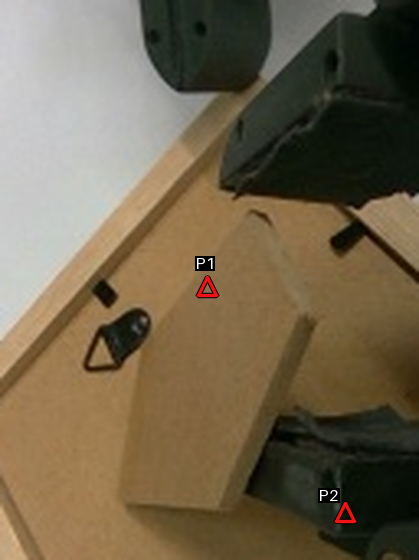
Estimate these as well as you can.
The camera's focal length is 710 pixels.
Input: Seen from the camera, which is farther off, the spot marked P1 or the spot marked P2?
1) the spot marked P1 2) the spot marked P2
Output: 1
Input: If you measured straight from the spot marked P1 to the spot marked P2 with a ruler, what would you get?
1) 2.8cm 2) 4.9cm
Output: 2
